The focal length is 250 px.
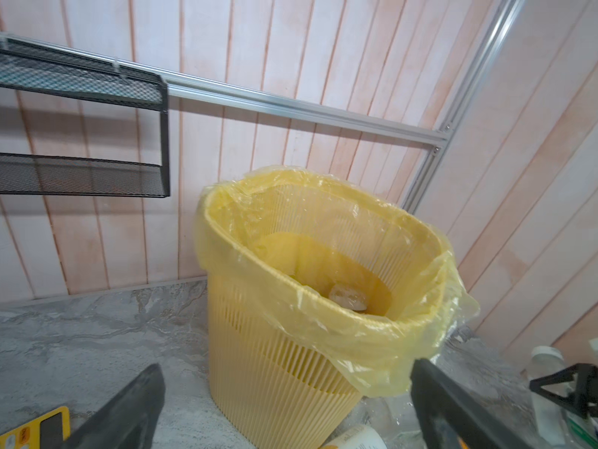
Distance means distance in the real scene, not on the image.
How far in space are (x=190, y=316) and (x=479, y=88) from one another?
0.854 meters

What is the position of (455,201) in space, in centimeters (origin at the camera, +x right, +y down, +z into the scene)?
(44.1, -5.9, 73.3)

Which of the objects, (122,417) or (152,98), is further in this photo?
(152,98)

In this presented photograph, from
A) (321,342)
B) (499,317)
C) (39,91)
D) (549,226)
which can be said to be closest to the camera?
(321,342)

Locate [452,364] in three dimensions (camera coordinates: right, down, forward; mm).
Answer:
(325, 279, 541)

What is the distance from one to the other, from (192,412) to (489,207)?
2.538 feet

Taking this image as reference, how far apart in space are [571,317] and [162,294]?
868 mm

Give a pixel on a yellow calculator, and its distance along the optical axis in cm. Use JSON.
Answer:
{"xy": [25, 431], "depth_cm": 27.8}

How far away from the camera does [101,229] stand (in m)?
0.442

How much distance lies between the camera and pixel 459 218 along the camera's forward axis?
725 millimetres

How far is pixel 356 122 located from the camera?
22.00 inches

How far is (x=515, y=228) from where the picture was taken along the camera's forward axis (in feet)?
2.060

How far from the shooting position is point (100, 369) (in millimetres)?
366

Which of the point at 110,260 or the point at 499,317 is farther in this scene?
the point at 499,317

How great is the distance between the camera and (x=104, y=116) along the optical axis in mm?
377

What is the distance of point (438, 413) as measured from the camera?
0.080 metres

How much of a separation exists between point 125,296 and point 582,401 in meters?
0.753

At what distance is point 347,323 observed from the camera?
169 mm
